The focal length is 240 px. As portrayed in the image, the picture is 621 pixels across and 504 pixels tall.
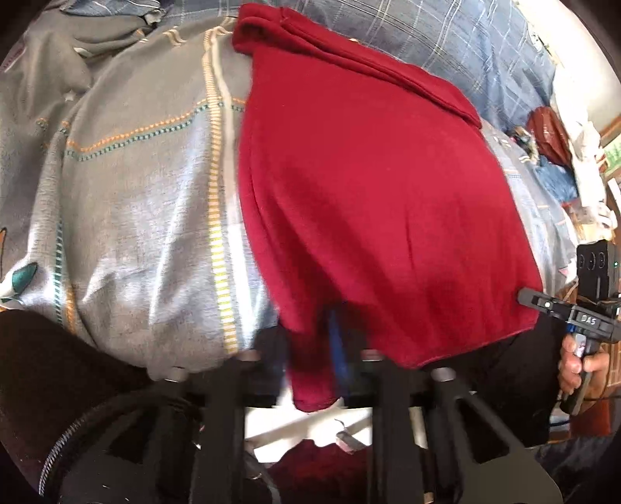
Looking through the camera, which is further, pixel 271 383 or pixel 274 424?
pixel 274 424

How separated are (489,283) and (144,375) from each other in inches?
10.80

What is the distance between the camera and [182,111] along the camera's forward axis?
14.1cm

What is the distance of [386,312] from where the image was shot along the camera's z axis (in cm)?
14.0

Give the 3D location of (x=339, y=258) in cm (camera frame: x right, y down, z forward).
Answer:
(1.8, 0.2, 13.8)

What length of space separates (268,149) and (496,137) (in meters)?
0.61

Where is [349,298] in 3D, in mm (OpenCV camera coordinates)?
(24, 25, 136)

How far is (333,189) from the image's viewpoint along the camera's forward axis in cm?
15.1

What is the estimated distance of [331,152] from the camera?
0.16 metres

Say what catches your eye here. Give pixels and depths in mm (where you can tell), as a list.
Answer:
- red garment (369, 186): 161 mm
- blue plaid quilt (446, 47)
- grey patterned bedsheet (136, 202): 112 mm

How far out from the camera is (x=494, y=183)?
23.1 centimetres

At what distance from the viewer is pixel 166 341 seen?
0.10 m

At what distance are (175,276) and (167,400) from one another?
0.222 feet

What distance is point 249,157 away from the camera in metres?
0.14

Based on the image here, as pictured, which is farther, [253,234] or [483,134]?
[483,134]

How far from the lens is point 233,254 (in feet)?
0.41

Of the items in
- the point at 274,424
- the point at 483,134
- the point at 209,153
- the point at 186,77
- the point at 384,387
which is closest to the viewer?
the point at 384,387

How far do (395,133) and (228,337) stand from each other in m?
0.22
